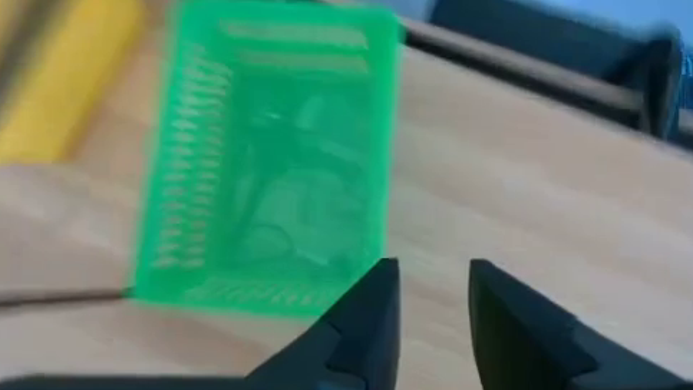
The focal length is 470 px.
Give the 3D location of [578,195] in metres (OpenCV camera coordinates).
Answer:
(0.147, 0.000, 0.280)

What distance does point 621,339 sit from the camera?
25.5 cm

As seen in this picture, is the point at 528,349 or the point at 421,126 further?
the point at 421,126

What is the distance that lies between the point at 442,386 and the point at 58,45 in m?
0.324

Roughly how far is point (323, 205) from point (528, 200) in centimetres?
13.0

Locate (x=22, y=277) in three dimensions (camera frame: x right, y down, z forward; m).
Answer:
(-0.219, 0.056, 0.329)

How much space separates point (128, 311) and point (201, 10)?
0.655ft

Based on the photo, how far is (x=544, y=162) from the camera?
0.290 metres

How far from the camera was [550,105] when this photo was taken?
0.298m

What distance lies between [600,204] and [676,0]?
1.189 metres

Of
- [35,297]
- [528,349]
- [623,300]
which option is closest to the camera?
[528,349]

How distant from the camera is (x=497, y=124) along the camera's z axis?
0.301m

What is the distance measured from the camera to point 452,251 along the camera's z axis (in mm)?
288

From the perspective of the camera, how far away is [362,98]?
11.77 inches

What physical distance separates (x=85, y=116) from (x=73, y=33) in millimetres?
59

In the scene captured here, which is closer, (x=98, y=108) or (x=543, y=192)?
(x=543, y=192)

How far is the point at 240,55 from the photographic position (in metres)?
0.288

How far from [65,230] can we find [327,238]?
188 mm

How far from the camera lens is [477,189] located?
0.966ft

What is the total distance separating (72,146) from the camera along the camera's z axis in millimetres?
346

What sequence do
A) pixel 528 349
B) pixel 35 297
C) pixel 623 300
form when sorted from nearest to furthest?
pixel 528 349 → pixel 623 300 → pixel 35 297

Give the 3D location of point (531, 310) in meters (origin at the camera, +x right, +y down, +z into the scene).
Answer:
(0.031, 0.019, 0.075)

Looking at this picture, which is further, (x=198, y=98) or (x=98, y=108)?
(x=98, y=108)
